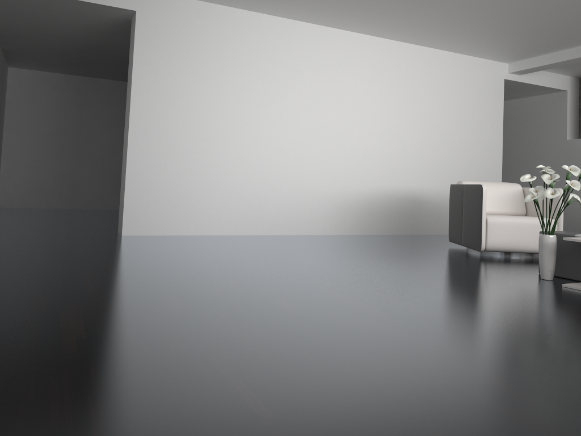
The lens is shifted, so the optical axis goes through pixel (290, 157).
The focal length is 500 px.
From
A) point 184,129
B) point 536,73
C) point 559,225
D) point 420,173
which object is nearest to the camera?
point 559,225

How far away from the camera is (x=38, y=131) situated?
8228 mm

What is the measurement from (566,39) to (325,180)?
3.42 metres

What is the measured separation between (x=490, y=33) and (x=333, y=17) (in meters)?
1.93

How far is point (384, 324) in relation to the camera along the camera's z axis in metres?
2.13

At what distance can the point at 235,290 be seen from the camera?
2.67 meters

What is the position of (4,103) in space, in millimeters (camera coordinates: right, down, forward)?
(-4529, -862, 7920)

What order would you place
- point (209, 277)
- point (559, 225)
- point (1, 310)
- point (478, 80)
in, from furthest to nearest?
point (478, 80)
point (559, 225)
point (209, 277)
point (1, 310)

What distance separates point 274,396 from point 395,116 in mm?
5399

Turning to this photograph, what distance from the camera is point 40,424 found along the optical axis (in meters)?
1.15

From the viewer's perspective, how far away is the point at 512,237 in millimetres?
4501

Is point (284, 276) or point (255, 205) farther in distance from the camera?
point (255, 205)

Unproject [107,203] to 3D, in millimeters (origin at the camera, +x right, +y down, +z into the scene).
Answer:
(-3173, 789, 8662)

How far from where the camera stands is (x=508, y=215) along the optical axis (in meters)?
4.74

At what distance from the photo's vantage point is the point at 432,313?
2.36 meters

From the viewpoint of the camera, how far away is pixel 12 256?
11.2 ft

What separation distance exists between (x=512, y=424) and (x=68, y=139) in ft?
27.6

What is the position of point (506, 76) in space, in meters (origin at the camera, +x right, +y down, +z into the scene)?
(3.18, -1.19, 7.33)

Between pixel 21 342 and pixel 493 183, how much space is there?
183 inches

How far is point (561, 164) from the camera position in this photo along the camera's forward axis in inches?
312

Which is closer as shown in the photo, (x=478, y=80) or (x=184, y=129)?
(x=184, y=129)

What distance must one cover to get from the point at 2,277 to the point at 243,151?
3.08m

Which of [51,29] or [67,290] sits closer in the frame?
[67,290]
